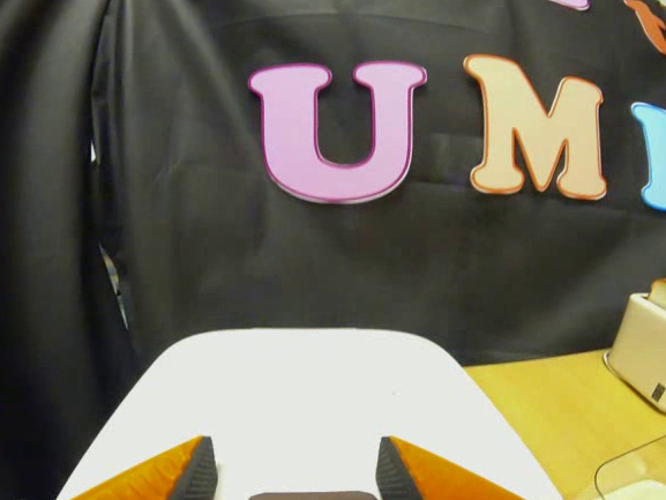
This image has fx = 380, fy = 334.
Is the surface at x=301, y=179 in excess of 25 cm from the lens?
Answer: yes
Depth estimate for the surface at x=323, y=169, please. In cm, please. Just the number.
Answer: 60.4
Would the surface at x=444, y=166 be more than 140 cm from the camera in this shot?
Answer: no
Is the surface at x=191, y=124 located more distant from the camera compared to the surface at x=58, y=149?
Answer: yes
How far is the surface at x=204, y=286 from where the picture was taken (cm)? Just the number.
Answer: 60.8
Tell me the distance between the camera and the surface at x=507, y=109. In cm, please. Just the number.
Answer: 56.3
